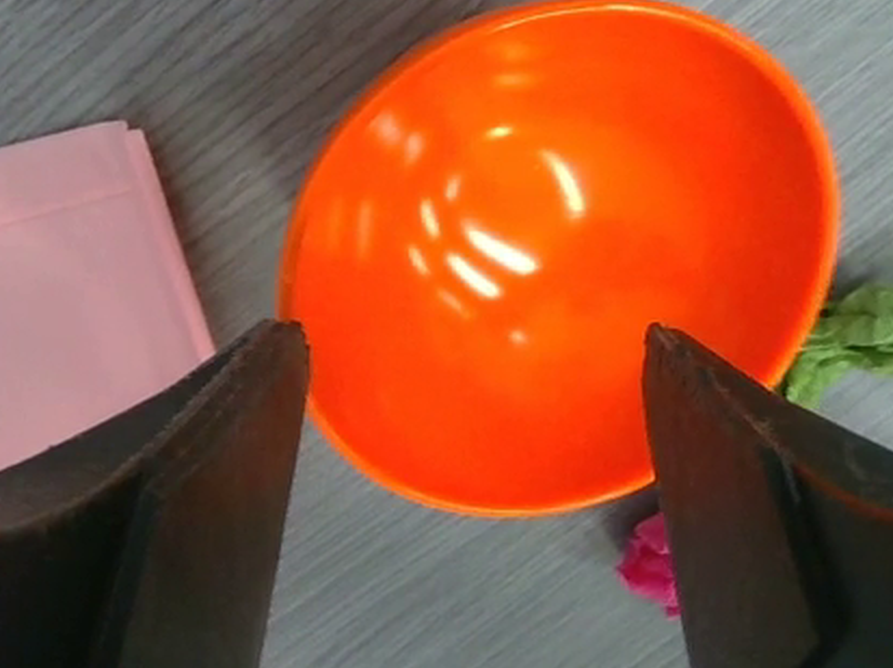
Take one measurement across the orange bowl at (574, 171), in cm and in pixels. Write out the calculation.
Physical size ~ 10.9 cm
Opposite edges: (325, 429), (782, 67)
Apparent size = sqrt((782 - 325)**2 + (429 - 67)**2) = 583 px
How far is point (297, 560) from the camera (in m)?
0.25
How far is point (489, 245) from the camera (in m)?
0.19
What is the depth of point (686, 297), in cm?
19.5
